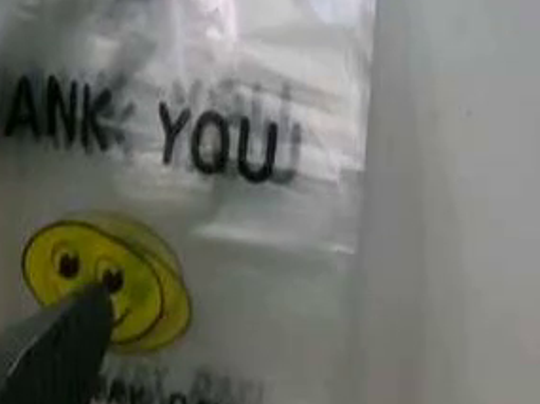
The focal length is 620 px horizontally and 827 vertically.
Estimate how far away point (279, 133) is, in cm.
37.1
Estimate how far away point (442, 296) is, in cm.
43.8
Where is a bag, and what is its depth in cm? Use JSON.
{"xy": [44, 128], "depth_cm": 40.2}
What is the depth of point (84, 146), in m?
0.396
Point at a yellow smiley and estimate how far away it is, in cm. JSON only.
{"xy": [90, 249], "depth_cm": 40.6}
